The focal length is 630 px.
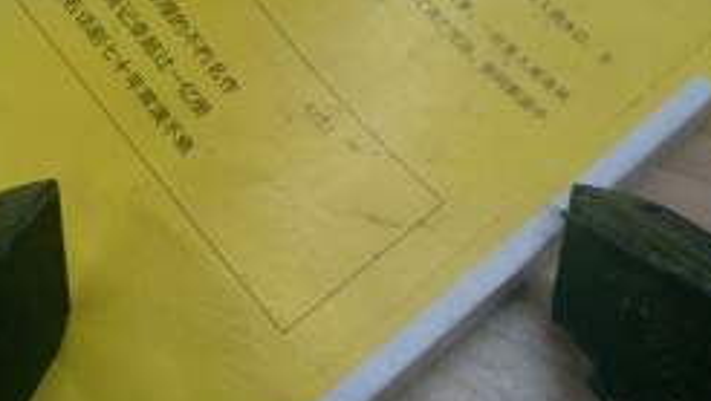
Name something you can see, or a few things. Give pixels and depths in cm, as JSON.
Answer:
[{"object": "yellow cover", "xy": [223, 53], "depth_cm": 10.4}]

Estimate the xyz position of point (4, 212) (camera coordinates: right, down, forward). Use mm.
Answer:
(-43, 2, 72)

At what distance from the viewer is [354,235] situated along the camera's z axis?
9.1cm

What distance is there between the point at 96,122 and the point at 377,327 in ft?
0.180

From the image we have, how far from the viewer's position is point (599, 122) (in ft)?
0.327

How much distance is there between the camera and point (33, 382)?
0.073 meters

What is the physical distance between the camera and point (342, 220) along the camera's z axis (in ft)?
0.302

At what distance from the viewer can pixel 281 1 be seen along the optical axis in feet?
0.358

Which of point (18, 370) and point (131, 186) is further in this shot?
point (131, 186)

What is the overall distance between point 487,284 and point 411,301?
10mm

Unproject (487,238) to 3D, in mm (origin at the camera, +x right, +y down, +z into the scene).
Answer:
(18, 5, 91)

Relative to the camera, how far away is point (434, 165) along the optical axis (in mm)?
96

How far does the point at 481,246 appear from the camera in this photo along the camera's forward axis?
9.1 centimetres

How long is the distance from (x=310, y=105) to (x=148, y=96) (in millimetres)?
27

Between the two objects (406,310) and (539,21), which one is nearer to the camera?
(406,310)

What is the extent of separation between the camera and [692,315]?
0.071 meters

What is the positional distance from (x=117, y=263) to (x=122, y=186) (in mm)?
13
